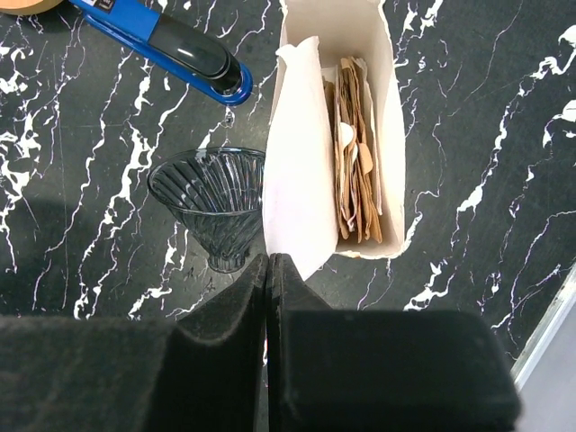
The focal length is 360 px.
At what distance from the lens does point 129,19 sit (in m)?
0.259

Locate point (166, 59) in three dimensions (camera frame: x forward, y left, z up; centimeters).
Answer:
(29.6, 10.3, 13.4)

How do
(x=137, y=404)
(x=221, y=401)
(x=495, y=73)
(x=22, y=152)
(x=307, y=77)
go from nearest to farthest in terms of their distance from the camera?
(x=137, y=404), (x=221, y=401), (x=307, y=77), (x=495, y=73), (x=22, y=152)

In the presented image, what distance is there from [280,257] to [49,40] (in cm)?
31.8

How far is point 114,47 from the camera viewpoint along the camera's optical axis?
12.02 inches

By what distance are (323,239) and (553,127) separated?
0.257 meters

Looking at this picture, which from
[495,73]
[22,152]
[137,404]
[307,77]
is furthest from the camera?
[22,152]

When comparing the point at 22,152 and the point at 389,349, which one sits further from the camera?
the point at 22,152

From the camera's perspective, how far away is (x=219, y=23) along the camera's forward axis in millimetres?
300

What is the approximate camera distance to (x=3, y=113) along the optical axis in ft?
1.033

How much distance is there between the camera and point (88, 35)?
305 millimetres

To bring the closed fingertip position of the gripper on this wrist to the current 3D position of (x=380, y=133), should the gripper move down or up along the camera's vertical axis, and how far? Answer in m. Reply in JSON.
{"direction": "up", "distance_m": 0.064}

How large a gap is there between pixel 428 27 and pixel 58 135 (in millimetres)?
338

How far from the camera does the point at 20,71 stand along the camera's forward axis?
0.310m

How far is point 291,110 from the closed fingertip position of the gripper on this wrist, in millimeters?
69

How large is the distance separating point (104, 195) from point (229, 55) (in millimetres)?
173

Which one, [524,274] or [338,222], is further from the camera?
[524,274]

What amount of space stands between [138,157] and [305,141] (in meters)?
0.205

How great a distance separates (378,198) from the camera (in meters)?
0.198

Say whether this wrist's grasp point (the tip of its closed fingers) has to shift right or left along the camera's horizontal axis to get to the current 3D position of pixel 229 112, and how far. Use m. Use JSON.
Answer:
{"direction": "left", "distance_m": 0.043}

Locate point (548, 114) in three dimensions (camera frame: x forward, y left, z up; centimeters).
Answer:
(30.1, -22.3, 9.0)

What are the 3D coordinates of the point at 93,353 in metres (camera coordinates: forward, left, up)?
(0.031, 0.017, -0.012)

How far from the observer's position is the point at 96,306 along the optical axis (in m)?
0.334

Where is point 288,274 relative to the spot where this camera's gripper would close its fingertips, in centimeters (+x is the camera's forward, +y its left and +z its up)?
(-3.6, -0.8, -0.1)

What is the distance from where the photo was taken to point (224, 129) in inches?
12.24

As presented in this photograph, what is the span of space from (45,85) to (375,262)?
1.097ft

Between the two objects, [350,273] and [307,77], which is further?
[350,273]
